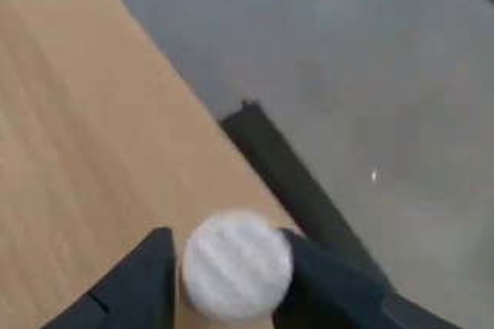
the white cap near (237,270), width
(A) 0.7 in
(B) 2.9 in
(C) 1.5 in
(A)

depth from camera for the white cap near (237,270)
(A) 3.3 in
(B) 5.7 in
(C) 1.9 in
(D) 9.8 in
(A)

